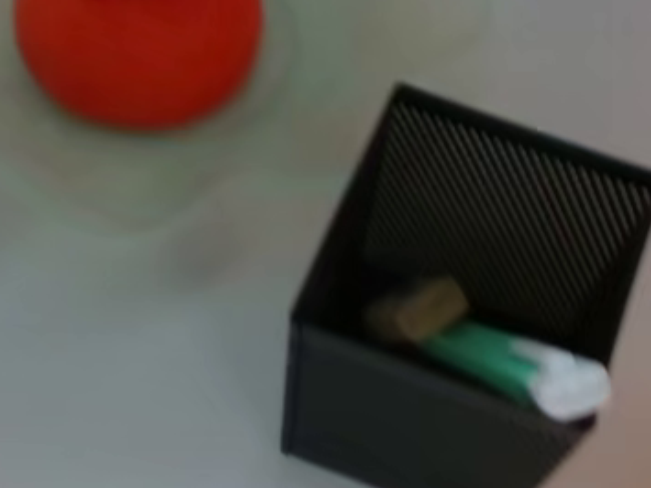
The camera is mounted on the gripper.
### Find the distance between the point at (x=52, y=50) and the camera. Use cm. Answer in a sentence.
The point at (x=52, y=50) has a depth from the camera of 36.5 centimetres.

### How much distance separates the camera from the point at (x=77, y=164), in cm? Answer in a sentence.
From the viewpoint of this photo, the point at (x=77, y=164) is 38.7 centimetres away.

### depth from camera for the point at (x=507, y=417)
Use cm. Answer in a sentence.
The point at (x=507, y=417) has a depth from the camera of 24.9 centimetres.

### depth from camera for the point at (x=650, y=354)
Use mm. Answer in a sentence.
The point at (x=650, y=354) appears at a camera distance of 369 millimetres.

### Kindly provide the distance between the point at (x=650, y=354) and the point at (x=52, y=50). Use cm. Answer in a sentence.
The distance of the point at (x=650, y=354) from the point at (x=52, y=50) is about 22.1 centimetres.

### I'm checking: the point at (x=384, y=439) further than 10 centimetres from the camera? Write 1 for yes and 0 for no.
1

